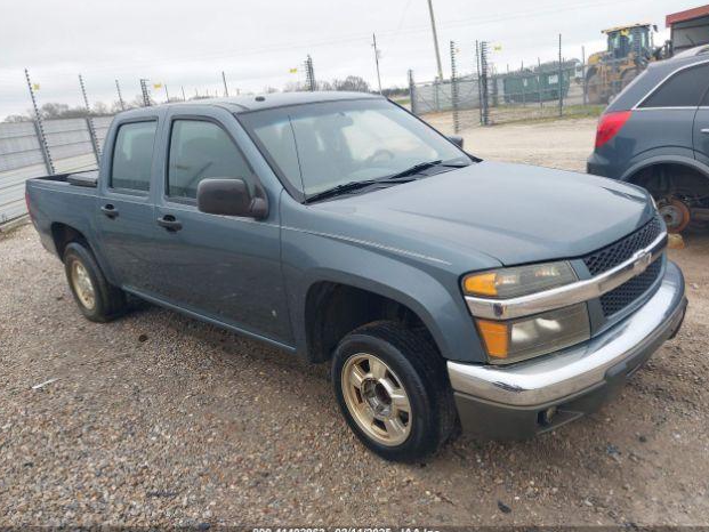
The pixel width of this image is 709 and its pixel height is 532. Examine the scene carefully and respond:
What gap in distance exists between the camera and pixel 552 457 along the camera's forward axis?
2827 millimetres

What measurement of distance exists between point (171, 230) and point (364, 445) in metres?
1.84

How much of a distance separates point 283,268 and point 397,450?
3.57 feet

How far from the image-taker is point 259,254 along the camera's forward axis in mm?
3117

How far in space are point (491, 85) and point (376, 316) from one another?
84.5ft

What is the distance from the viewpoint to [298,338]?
3.12m

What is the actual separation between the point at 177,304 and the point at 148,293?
414 mm

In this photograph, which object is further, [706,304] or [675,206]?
[675,206]

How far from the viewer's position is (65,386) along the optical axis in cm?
406

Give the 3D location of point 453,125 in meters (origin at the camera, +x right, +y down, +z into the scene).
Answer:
(4.19, -5.95, 24.06)

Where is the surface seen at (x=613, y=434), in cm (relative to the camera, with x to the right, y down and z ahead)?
(133, 87, 293)

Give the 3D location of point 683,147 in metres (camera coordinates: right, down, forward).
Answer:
(2.86, -1.03, 4.97)

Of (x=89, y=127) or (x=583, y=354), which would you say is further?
(x=89, y=127)

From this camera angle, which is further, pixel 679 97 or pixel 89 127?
pixel 89 127

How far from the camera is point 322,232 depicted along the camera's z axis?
2.80m

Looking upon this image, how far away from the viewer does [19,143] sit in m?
12.2

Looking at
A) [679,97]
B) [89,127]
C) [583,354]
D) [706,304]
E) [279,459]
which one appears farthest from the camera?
[89,127]

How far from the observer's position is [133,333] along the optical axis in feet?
16.0

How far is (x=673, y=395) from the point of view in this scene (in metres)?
3.18

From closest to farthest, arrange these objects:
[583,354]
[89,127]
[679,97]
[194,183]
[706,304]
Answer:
[583,354] → [194,183] → [706,304] → [679,97] → [89,127]

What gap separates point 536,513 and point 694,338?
202cm

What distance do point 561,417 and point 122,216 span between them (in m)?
3.27

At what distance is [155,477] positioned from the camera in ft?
9.75
